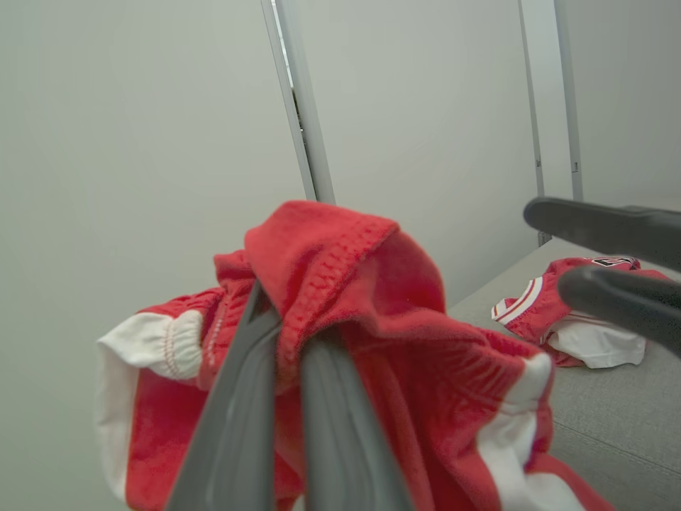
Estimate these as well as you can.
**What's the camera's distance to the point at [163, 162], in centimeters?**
It's roughly 54.6 centimeters from the lens.

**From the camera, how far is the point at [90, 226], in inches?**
Around 19.0 inches.

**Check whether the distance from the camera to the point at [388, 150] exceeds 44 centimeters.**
Yes

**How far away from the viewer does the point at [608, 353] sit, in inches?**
I'd estimate 17.5 inches.

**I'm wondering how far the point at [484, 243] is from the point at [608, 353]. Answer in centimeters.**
approx 82.5 centimeters

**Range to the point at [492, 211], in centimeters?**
124.6 centimeters, roughly.

